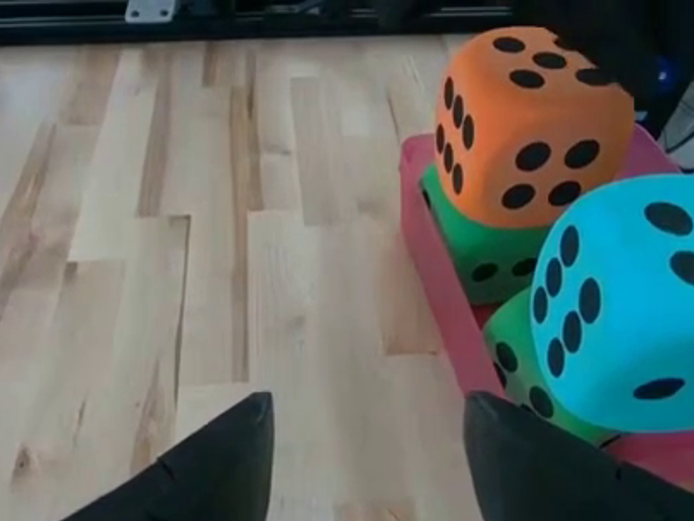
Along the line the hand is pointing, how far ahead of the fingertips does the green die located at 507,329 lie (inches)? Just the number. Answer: 6.7
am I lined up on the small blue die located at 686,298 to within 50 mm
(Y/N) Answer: N
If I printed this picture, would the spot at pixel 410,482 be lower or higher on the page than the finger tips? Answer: lower
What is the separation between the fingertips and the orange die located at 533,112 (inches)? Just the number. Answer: 8.0
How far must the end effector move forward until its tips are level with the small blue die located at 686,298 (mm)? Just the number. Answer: 78
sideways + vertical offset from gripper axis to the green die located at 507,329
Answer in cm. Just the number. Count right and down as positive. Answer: [+8.4, +4.9]
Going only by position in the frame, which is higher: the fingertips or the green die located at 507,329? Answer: the green die located at 507,329
